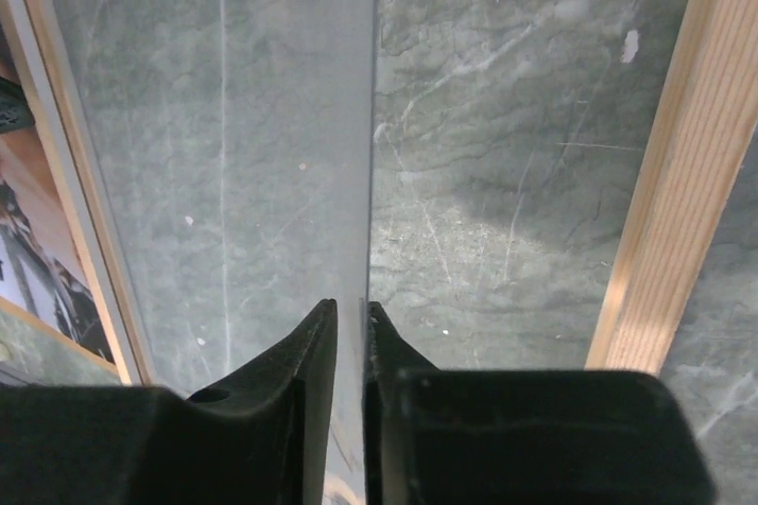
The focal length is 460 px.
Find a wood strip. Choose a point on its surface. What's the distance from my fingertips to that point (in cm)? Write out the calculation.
Where the fingertips would meet: pixel (349, 310), depth: about 14.9 cm
Wood strip: pixel (735, 34), depth: about 10.3 cm
Ahead = object depth - fingertip depth = 10.3 - 14.9 = -4.6 cm
Right of the fingertips: about 8.9 cm
Down from the fingertips: about -6.8 cm
Straight-line distance = sqrt(ahead^2 + right^2 + down^2) = sqrt((-4.6)^2 + 8.9^2 + (-6.8)^2) = 12.1 cm
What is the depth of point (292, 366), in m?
0.089
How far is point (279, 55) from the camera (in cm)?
18.8
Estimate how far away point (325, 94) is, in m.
0.184
